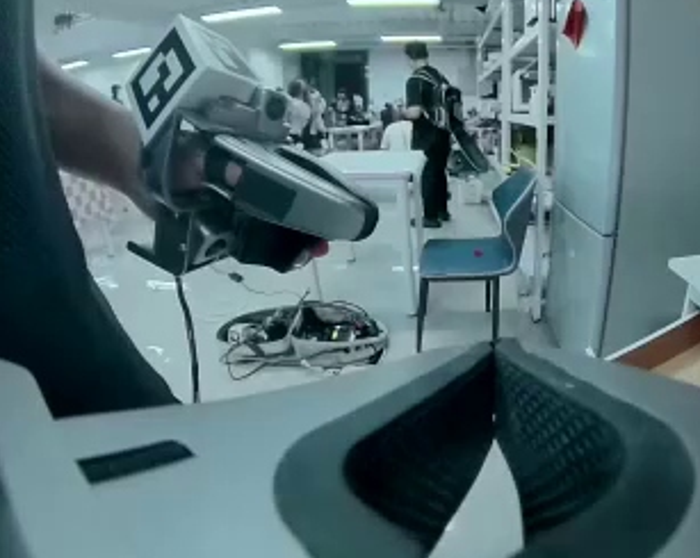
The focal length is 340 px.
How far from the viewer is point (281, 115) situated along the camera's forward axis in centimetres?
25.6

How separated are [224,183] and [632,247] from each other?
3.650 ft

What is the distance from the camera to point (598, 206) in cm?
83.1

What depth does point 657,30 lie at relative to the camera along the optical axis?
1.652 feet

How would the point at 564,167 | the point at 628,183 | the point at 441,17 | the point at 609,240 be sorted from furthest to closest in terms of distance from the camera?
the point at 441,17, the point at 564,167, the point at 609,240, the point at 628,183

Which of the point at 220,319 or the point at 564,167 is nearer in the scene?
the point at 564,167

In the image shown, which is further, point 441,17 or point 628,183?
point 441,17

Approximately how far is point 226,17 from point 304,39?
1.053m

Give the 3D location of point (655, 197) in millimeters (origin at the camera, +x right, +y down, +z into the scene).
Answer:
(893, -196, 735)

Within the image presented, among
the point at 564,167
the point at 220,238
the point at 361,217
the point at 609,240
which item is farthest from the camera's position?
the point at 564,167

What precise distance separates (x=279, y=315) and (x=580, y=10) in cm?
176.5

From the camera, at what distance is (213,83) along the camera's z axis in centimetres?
21.0

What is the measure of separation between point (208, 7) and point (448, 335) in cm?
506.6

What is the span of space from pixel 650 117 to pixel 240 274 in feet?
8.023

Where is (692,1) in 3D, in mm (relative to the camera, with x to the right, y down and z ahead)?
(917, -762, 416)

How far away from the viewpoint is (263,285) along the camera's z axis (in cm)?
232.2

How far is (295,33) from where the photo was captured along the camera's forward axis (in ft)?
13.464

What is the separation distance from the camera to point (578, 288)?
107.9 centimetres

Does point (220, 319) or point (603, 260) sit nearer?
point (603, 260)

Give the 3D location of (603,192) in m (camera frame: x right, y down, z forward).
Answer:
(0.714, -0.219, 0.786)

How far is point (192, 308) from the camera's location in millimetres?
2153

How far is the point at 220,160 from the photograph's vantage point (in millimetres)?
212

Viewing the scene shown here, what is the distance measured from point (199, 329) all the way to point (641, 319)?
6.665ft
